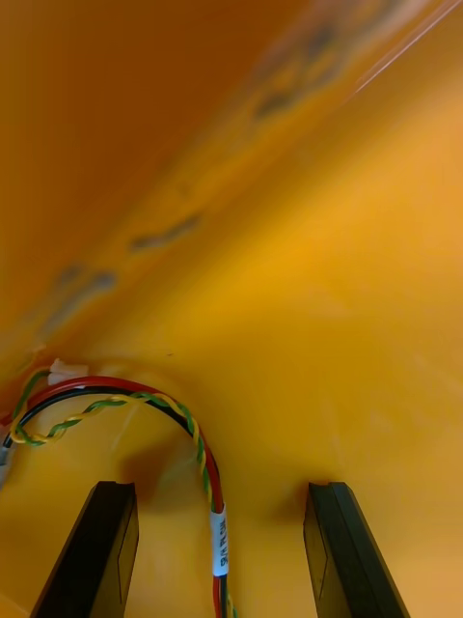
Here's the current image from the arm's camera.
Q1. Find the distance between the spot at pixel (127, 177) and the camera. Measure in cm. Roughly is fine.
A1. Its depth is about 8 centimeters.

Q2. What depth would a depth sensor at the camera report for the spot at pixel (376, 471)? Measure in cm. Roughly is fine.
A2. About 10 centimeters.

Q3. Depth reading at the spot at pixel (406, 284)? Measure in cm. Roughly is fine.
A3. Approximately 8 centimeters.

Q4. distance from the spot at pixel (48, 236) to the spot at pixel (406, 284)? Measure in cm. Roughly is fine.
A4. I get 8 centimeters.

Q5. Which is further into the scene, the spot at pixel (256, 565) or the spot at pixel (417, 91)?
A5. The spot at pixel (256, 565) is the more distant one.

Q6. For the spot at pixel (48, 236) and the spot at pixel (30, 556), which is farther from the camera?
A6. The spot at pixel (30, 556) is deeper.

